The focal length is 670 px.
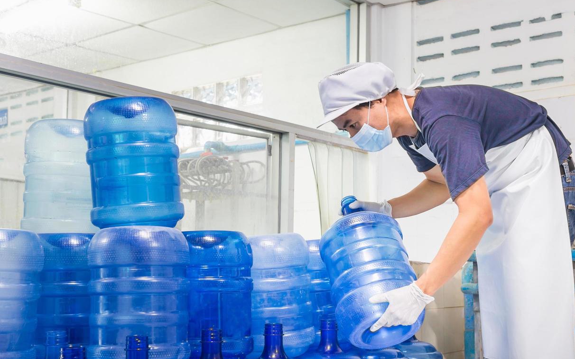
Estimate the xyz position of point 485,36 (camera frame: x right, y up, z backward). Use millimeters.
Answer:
(1220, 878, -4138)

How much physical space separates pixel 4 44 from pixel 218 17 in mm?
1396

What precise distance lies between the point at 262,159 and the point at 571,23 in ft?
6.34

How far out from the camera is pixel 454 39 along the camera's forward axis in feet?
14.0

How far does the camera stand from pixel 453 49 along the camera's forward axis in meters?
4.27

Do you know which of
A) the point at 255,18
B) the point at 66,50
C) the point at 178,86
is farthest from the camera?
the point at 255,18

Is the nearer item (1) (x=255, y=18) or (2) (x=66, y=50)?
(2) (x=66, y=50)

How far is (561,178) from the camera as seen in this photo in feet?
7.27

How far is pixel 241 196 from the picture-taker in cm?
341

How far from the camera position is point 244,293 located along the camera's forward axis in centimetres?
213

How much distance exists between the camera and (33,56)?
2.60 metres

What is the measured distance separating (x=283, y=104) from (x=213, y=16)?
0.64 meters

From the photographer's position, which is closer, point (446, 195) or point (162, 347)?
point (162, 347)

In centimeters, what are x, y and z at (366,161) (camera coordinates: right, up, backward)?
(51, 12, -437)

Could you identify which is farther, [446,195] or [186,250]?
[446,195]

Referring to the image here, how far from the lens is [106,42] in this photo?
2927 mm

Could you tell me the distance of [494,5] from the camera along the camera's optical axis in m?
4.13

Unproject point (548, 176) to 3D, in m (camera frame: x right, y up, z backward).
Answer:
(0.82, 0.01, -2.09)

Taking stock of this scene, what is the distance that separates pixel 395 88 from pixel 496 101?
0.32 m

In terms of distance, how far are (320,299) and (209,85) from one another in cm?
140

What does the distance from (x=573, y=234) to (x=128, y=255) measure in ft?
4.96

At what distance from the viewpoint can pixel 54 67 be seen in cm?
259

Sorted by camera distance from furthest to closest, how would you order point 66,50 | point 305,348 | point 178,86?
point 178,86 → point 66,50 → point 305,348
